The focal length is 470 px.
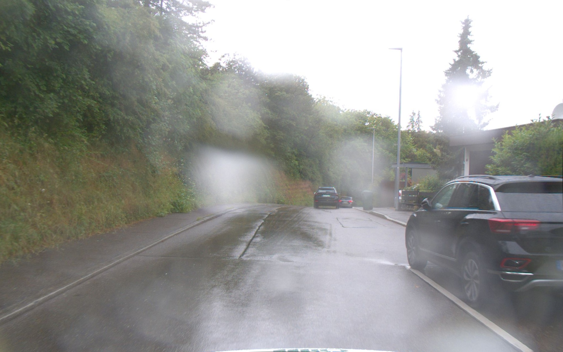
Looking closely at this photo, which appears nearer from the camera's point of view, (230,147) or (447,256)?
(447,256)

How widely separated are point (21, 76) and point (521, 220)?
9115mm

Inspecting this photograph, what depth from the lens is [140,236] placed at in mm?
11204

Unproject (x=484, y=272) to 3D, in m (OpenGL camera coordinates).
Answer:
(2.29, -1.09, -5.45)

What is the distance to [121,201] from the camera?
1320 centimetres

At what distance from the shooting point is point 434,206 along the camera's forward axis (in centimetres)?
778

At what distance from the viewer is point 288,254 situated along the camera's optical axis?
944cm

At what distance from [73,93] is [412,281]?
27.0 feet

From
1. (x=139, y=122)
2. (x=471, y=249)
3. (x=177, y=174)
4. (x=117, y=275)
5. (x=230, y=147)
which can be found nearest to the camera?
(x=471, y=249)

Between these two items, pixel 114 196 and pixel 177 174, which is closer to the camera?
pixel 114 196

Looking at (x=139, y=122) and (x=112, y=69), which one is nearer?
(x=112, y=69)

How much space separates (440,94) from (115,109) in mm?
14955

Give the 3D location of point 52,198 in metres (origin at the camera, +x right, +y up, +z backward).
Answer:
(-4.77, -0.49, -9.69)

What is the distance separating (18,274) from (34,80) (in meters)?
4.62

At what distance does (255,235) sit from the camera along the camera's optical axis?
12806mm

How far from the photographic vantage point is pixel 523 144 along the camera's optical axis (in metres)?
11.1

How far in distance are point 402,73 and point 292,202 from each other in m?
35.0

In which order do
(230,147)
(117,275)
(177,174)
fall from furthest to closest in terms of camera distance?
(230,147) > (177,174) > (117,275)

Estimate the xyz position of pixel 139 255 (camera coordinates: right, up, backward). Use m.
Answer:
(-2.73, -1.46, -8.82)

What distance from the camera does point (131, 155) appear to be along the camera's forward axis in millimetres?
16243

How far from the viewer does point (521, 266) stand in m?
5.13

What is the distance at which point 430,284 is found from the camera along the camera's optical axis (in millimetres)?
7075

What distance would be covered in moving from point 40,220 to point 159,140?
29.6 ft
